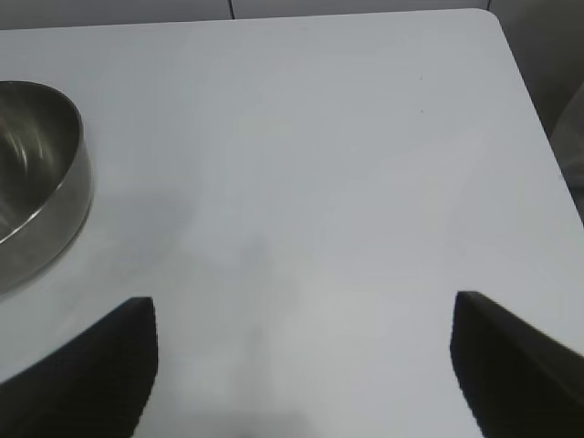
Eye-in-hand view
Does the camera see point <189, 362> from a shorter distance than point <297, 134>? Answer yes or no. Yes
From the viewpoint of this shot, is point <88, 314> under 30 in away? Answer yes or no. Yes
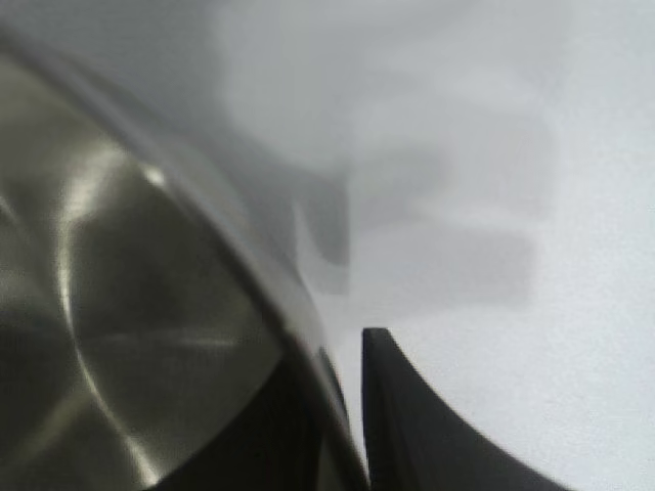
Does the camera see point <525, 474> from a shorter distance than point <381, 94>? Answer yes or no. Yes
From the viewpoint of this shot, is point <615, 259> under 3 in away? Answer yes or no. No
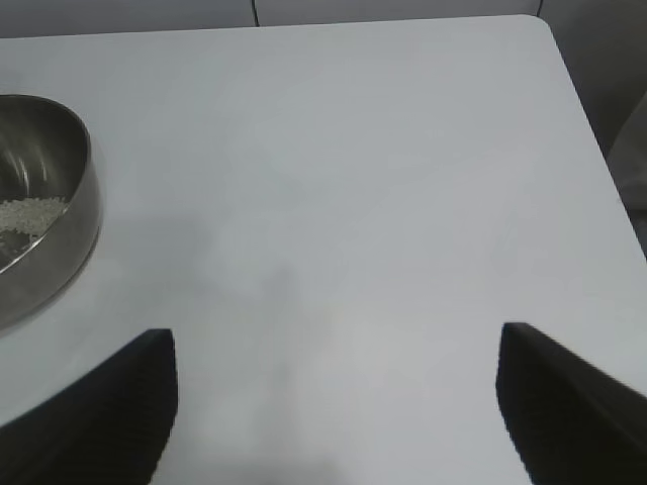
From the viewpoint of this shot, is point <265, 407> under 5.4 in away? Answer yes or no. No
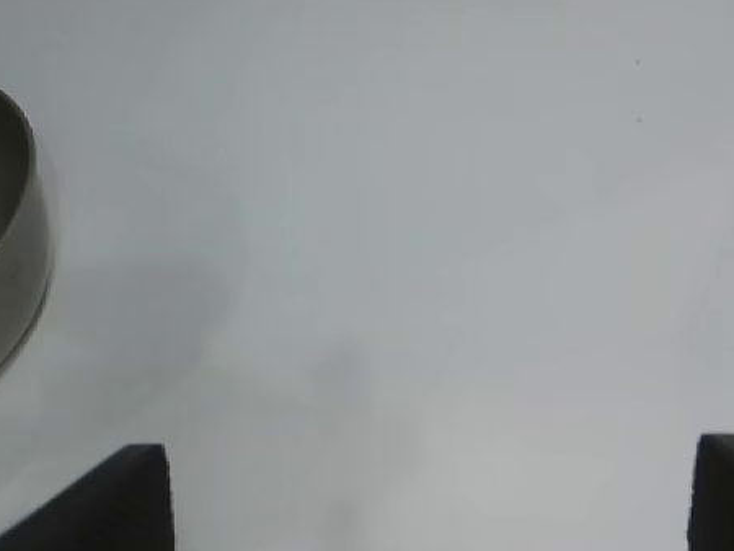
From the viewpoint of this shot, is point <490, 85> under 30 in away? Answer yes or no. Yes
